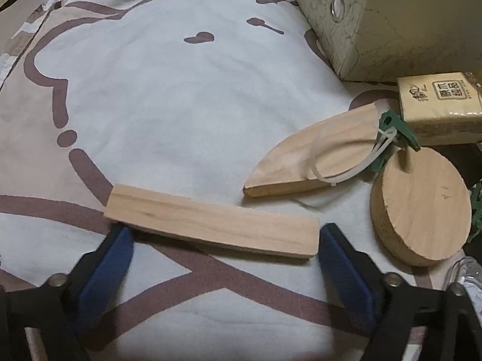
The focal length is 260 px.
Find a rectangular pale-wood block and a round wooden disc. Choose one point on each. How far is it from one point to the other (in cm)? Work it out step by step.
Rectangular pale-wood block: pixel (242, 228), depth ~ 10.3 cm
Round wooden disc: pixel (420, 200), depth ~ 10.0 cm
Offset in the image plane ~ 9.3 cm
Depth offset = 10.3 - 10.0 = 0.3 cm
Distance = sqrt(offset in the image plane**2 + depth offset**2) = sqrt(9.3**2 + 0.3**2) = 9.3 cm
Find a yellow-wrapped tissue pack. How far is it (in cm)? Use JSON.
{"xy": [434, 106], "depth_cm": 11.4}
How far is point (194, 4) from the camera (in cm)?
23.9
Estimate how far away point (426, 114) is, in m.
0.115
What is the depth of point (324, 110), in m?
0.154
